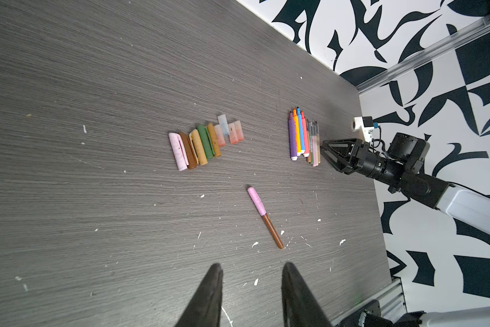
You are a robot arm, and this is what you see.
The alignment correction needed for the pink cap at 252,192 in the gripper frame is 0.7 cm right and 12.5 cm down.
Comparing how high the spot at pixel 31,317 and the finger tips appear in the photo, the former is lower.
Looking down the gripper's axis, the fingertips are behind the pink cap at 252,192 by 25.2 cm.
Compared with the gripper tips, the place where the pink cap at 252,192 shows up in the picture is higher.
